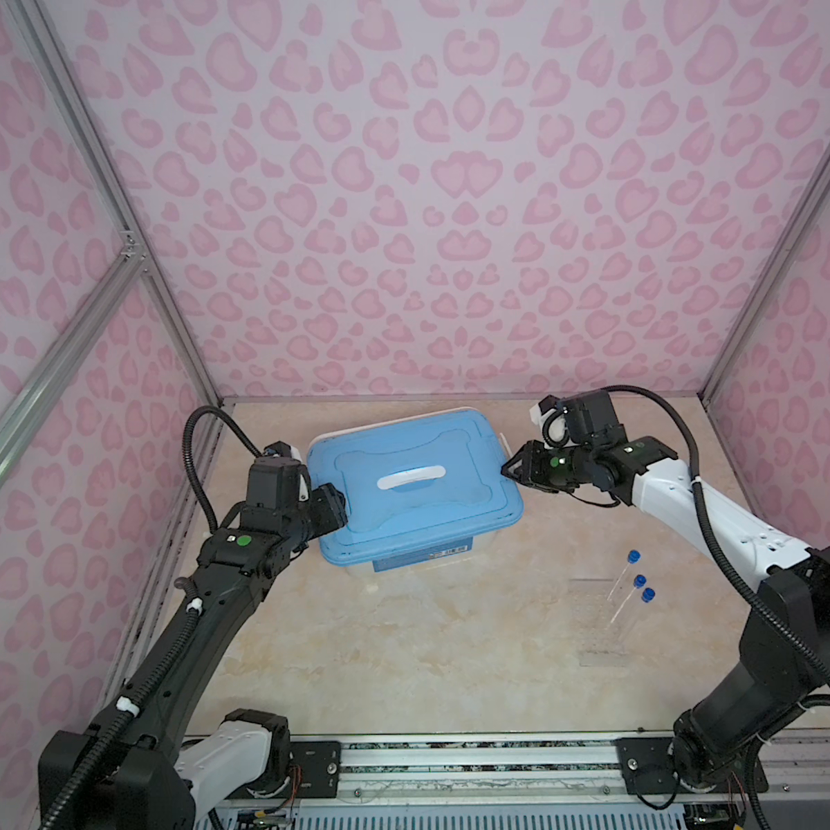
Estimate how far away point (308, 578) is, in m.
0.947
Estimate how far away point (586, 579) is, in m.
0.950
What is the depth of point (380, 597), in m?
0.921
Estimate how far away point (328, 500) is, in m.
0.727
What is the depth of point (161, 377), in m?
1.057
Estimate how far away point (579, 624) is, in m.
0.885
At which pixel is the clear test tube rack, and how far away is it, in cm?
(613, 647), 85.8 cm
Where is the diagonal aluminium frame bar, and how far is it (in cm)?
(59, 360), 73.7 cm
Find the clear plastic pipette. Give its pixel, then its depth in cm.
(411, 595), 92.3 cm
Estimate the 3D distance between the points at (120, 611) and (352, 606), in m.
0.419
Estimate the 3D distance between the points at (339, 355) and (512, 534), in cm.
55.1
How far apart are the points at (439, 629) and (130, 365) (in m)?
0.740
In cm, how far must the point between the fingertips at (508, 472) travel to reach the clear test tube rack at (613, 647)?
33.9
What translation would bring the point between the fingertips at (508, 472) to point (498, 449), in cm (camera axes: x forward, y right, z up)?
5.3, -1.0, 3.6
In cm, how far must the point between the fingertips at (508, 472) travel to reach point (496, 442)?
7.6
